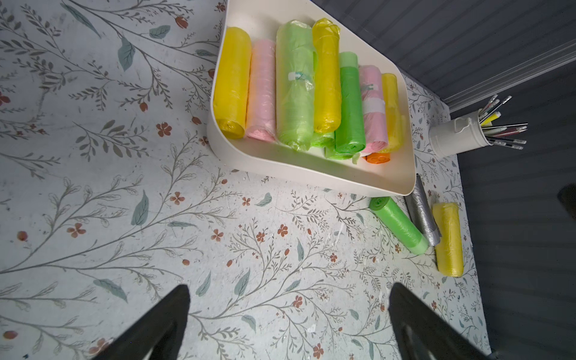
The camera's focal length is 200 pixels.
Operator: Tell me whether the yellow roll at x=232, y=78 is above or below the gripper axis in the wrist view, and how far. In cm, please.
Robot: up by 8.0
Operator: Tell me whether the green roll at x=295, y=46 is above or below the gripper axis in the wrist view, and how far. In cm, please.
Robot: up by 11.3
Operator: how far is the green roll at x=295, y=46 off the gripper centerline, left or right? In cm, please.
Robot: right by 1.0
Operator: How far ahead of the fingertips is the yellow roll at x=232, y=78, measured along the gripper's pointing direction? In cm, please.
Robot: 21.1
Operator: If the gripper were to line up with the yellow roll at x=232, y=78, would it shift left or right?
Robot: left
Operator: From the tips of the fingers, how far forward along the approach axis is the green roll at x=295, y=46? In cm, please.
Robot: 23.1
